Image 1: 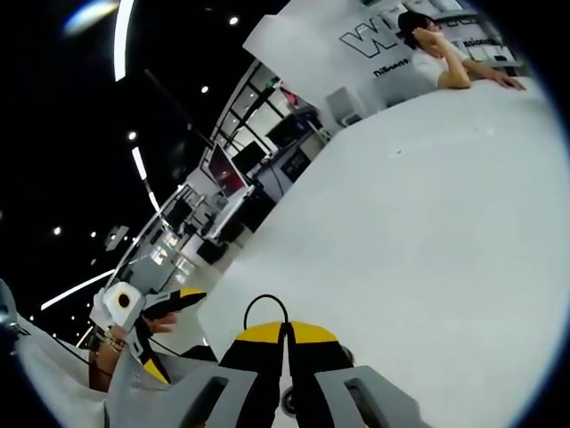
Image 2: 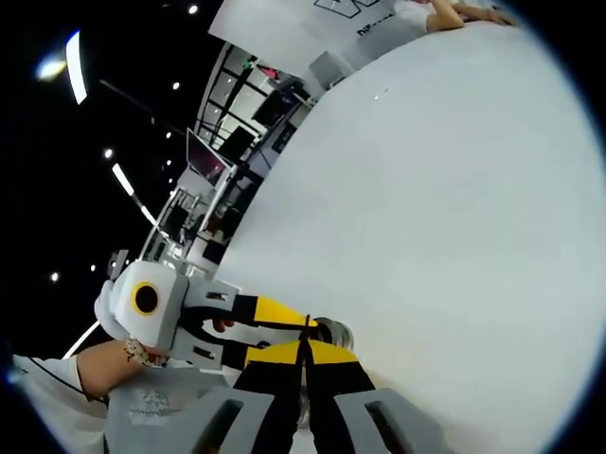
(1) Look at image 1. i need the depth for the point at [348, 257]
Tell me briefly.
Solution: The point at [348, 257] sits 274 mm from the camera.
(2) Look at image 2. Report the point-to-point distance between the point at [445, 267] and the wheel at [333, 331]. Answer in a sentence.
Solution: The real-world distance between the point at [445, 267] and the wheel at [333, 331] is approximately 87 mm.
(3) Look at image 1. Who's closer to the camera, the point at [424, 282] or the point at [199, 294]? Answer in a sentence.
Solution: When the point at [424, 282] and the point at [199, 294] are compared by distance to the camera, the closer is the point at [424, 282].
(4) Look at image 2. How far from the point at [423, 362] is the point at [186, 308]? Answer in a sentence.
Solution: The point at [186, 308] and the point at [423, 362] are 187 mm apart.
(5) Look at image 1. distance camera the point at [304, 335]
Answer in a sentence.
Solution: The distance between the camera and the point at [304, 335] comes out to 84 mm.
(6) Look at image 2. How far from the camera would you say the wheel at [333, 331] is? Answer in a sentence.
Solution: From where the picture was taken, the wheel at [333, 331] is about 129 mm away.
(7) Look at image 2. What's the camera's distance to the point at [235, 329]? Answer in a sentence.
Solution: The camera sees the point at [235, 329] at a depth of 283 mm.
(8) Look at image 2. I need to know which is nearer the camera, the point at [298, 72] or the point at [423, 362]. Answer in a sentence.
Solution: Measured from the camera, the closer of the point at [298, 72] and the point at [423, 362] is the point at [423, 362].
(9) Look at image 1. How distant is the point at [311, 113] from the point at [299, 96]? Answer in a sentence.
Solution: The vector from the point at [299, 96] to the point at [311, 113] has a length of 289 mm.
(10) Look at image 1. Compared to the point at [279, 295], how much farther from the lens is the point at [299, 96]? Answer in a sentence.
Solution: With the point at [279, 295] set to zero depth, the point at [299, 96] sits at 1677 mm.
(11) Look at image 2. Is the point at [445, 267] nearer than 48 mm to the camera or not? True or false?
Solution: False
